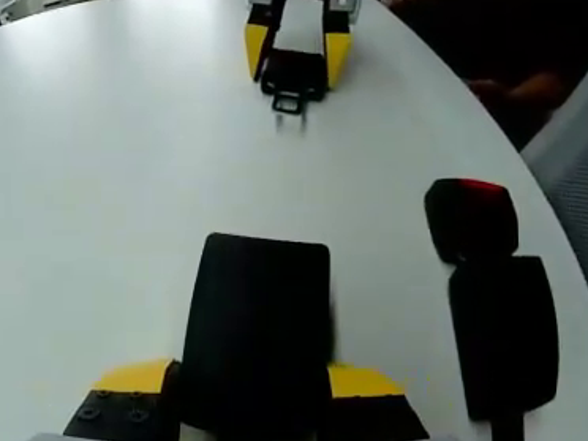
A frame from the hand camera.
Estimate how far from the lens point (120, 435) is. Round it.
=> In this image, the depth of point (120, 435) is roughly 6 centimetres.
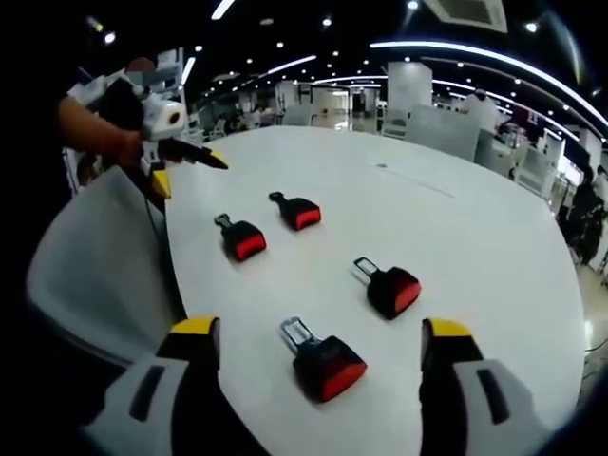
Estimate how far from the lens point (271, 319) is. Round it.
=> In this image, the depth of point (271, 319) is roughly 20 centimetres.
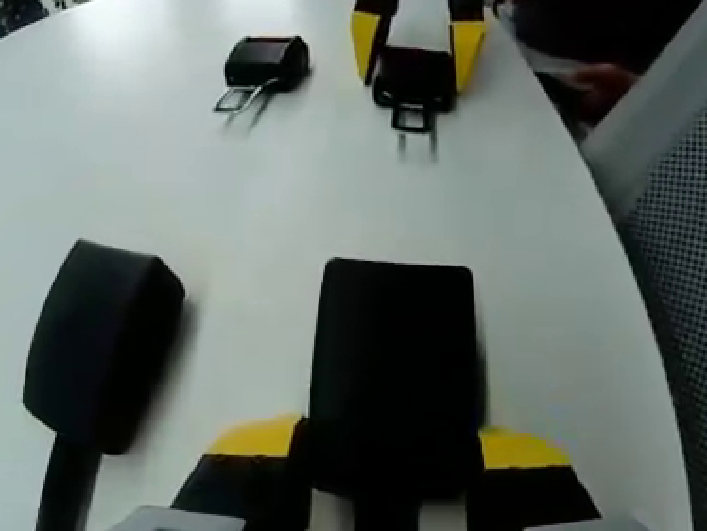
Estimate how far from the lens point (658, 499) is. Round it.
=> In this image, the depth of point (658, 499) is roughly 10 centimetres.
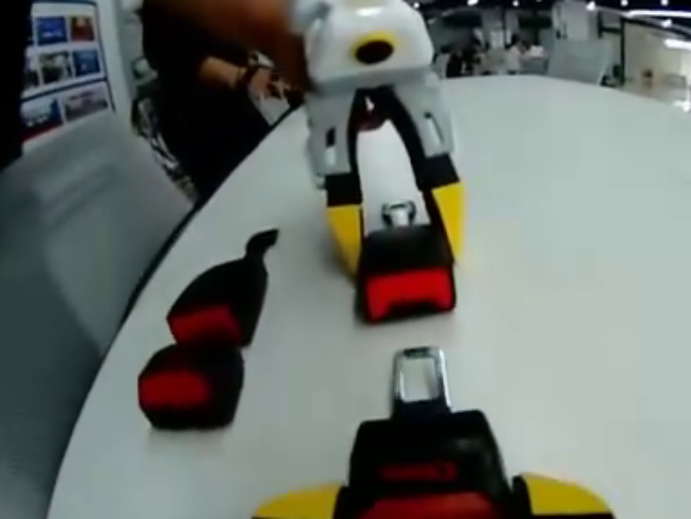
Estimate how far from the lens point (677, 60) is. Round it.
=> In this image, the depth of point (677, 60) is roughly 344 centimetres.
